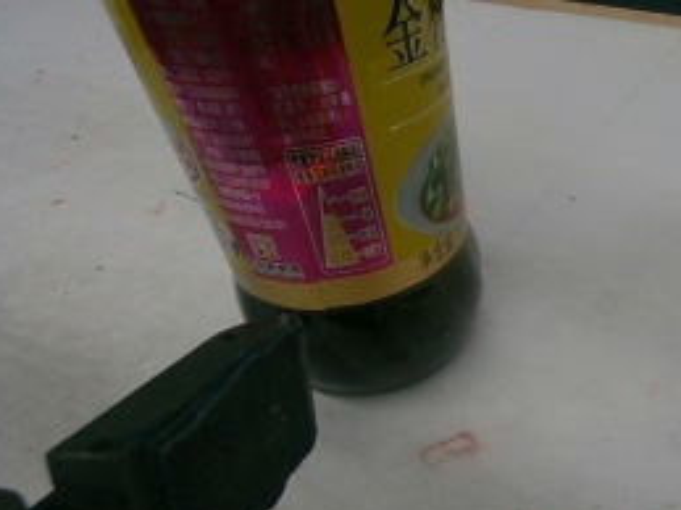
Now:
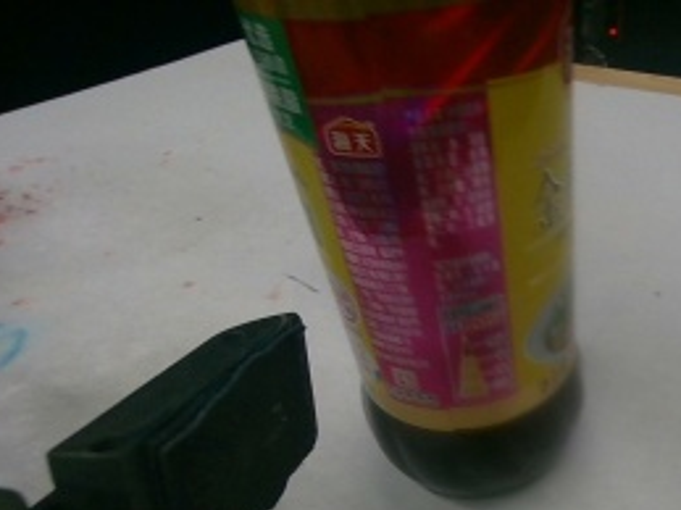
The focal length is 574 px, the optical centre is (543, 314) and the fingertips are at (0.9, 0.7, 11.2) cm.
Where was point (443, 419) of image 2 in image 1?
[312, 295]
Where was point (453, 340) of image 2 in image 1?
[308, 193]
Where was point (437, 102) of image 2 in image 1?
out of view
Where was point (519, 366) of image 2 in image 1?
[391, 232]
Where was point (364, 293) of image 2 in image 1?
[198, 136]
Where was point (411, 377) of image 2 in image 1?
[268, 243]
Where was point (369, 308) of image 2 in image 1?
[208, 157]
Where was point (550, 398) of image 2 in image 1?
[435, 276]
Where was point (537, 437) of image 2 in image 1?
[427, 324]
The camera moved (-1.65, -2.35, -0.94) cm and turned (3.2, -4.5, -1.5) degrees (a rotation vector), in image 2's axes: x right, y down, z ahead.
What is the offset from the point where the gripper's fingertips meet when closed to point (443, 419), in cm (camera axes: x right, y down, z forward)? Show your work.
Same point in image 1: (312, 295)
Lens distortion: small
With the camera's turn undone = (312, 295) rotated by (-3.2, 4.5, 1.5) degrees = (363, 322)
Parallax in y = 322 - 419 = -97 px
Pixels from centre = 322 - 314 = 8 px
Depth = (focal length * move down - pixels from centre * move ahead) / parallax = (574 * (-2.35) - 8 * (-0.94)) / (-97) = (-1348.9 - (-7.52)) / (-97) = -1341.38 / (-97) = 13.8 cm
Right of the camera = (x - centre x) * depth / focal length = (443 - 543) * 13.8 / 574 = -2.4 cm
Down from the camera = (y - centre y) * depth / focal length = (419 - 314) * 13.8 / 574 = 2.5 cm
Offset = (right, down, depth) - fingertips = (-2.4, 2.5, 13.8) - (0.9, 0.7, 11.2) = (-3.3, 1.8, 2.6) cm
Would the fingertips close on that exact spot? no
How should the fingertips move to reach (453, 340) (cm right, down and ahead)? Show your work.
Same point in image 1: (308, 193)
Lens distortion: small
With the camera's turn undone = (308, 193) rotated by (-3.2, 4.5, 1.5) degrees = (364, 224)
Parallax in y = 224 - 340 = -116 px
Pixels from centre = 224 - 314 = -90 px
Depth = (focal length * move down - pixels from centre * move ahead) / parallax = (574 * (-2.35) - (-90) * (-0.94)) / (-116) = (-1348.9 - 84.6) / (-116) = -1433.5 / (-116) = 12.4 cm
Right of the camera = (x - centre x) * depth / focal length = (453 - 543) * 12.4 / 574 = -1.9 cm
Down from the camera = (y - centre y) * depth / focal length = (340 - 314) * 12.4 / 574 = 0.6 cm
Offset = (right, down, depth) - fingertips = (-1.9, 0.6, 12.4) - (0.9, 0.7, 11.2) = (-2.8, -0.1, 1.2) cm
Would the fingertips close on that exact spot? maybe
